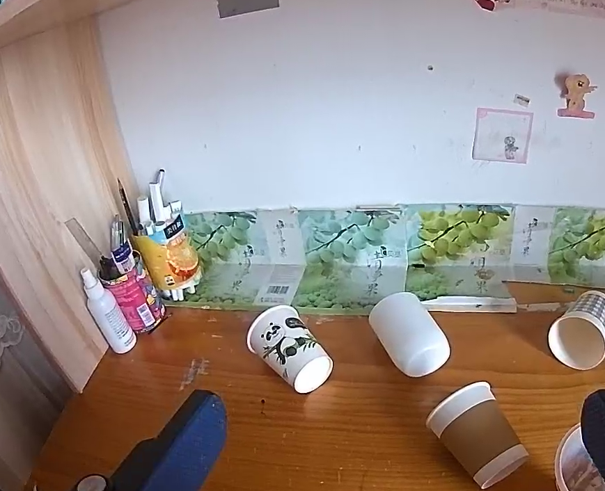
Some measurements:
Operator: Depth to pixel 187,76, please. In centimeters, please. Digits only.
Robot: 54.9
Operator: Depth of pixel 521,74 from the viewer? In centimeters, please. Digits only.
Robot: 43.2
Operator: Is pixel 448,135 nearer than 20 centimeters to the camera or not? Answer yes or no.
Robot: no
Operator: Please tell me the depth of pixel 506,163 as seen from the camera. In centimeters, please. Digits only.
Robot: 50.0
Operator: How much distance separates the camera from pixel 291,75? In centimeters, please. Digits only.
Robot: 51.5
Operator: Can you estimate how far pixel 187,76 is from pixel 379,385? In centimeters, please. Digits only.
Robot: 47.0
